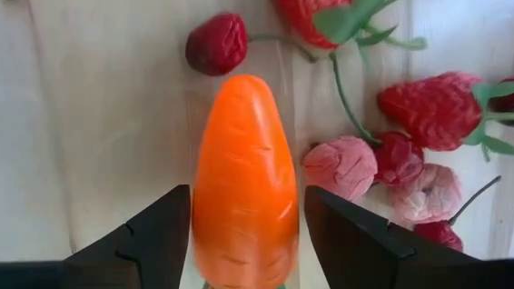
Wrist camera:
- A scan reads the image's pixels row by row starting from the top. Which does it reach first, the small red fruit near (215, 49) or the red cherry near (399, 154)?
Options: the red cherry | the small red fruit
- the small red fruit
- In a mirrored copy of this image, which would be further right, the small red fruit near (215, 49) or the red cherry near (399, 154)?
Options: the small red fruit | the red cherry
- the small red fruit
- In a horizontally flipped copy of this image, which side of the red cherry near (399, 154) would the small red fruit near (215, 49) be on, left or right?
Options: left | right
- right
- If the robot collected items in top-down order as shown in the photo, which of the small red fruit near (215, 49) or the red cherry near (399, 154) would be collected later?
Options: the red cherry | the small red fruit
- the red cherry
